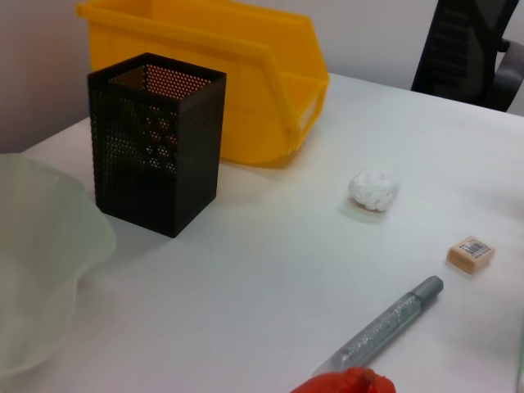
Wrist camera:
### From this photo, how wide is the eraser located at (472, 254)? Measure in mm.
I'd put it at 27 millimeters.

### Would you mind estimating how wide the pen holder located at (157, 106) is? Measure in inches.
3.7 inches or so.

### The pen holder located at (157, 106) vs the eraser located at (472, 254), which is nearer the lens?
Pretty sure it's the pen holder.

